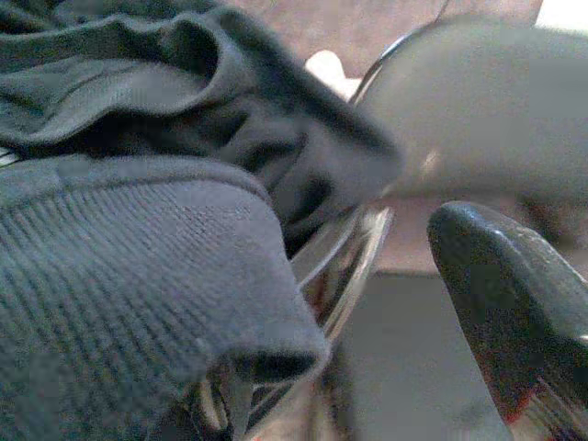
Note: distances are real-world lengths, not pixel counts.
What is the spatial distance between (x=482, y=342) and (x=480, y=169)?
1.220 ft

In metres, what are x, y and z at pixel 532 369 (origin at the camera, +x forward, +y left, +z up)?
(0.063, -0.041, -0.026)

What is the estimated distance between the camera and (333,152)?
0.460ft

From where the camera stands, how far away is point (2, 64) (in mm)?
127

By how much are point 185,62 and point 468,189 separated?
36.2 centimetres

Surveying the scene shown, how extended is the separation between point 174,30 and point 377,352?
45.1 cm

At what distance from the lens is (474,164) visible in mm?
400

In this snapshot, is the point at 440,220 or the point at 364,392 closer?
the point at 440,220

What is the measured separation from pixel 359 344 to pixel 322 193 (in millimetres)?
400

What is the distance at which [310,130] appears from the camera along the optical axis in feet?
0.464

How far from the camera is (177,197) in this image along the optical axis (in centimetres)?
7.0

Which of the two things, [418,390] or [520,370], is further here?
[418,390]

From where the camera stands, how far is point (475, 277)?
8.0 centimetres

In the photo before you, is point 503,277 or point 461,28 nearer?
point 503,277

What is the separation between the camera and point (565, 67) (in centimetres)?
38.4

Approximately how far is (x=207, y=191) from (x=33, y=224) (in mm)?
30

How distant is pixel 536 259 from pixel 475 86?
36.5 cm

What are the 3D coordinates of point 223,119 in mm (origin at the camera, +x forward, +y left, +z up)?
(125, 24, 33)

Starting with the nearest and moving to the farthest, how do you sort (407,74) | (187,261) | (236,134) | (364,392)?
(187,261) < (236,134) < (407,74) < (364,392)

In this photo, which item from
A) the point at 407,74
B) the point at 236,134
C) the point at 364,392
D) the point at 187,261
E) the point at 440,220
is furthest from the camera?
the point at 364,392

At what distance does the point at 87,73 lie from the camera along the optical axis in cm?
12.6

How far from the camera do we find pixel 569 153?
0.409 m

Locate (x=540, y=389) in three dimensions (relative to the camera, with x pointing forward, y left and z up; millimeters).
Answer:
(62, -41, -29)
